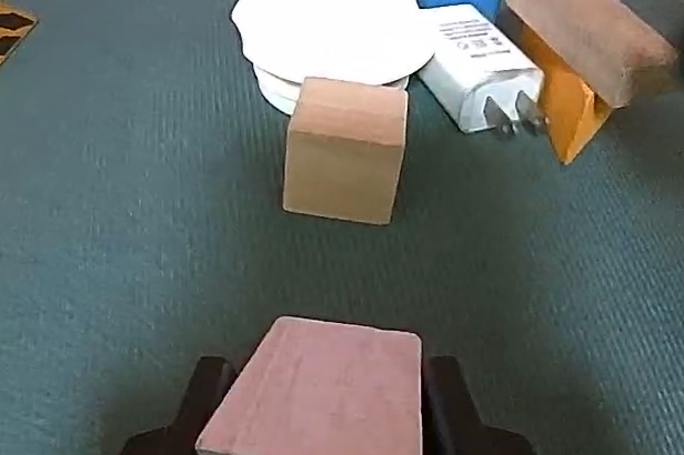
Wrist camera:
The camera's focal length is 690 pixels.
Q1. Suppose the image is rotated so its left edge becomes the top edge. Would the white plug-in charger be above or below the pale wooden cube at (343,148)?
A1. below

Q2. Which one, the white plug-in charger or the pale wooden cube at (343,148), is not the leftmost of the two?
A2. the white plug-in charger

